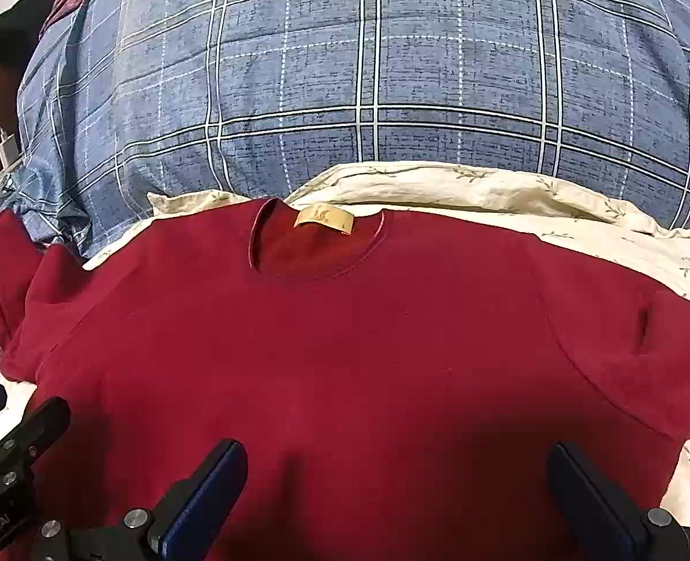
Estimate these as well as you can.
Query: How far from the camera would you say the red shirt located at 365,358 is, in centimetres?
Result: 15.1 centimeters, roughly.
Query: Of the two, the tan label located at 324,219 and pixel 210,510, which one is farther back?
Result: I'd go with the tan label located at 324,219.
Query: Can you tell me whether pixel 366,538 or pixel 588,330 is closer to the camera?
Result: Pixel 366,538 is nearer.
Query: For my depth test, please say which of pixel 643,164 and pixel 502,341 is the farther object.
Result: Pixel 643,164 lies farther out.
